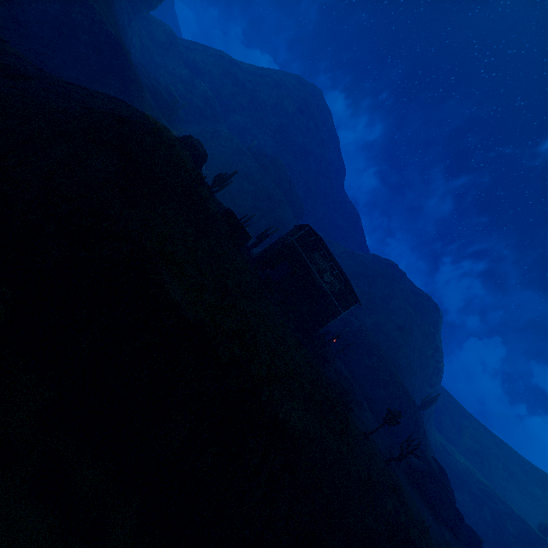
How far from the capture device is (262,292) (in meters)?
22.0

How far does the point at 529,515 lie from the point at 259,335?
91.8 metres

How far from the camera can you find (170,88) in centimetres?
5728

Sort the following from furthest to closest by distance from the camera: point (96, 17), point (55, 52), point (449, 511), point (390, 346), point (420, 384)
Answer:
point (420, 384), point (390, 346), point (96, 17), point (55, 52), point (449, 511)

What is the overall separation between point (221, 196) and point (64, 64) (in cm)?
2726

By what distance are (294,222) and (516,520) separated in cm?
6904

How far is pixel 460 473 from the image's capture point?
190ft

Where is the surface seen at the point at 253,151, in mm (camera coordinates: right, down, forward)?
(-5274, -31979, 71812)

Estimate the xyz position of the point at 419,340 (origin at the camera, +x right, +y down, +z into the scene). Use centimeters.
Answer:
(3144, 1429, 5900)

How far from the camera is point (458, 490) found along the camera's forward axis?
5350cm

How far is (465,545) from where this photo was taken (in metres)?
29.3

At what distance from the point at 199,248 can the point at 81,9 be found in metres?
35.4

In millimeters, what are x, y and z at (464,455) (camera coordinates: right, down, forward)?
(52626, 50025, 75688)

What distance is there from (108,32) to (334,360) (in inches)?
1959

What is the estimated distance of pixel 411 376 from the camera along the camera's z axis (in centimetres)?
5334

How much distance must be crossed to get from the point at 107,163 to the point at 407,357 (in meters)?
56.8

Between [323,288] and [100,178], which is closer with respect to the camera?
[100,178]

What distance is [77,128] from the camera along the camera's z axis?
1412 centimetres

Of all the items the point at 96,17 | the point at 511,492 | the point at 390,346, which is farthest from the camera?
the point at 511,492

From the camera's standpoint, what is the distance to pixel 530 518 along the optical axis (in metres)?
62.4

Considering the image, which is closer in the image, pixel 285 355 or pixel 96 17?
pixel 285 355

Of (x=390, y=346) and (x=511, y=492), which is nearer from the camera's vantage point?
(x=390, y=346)

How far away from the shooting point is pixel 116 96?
35250 mm
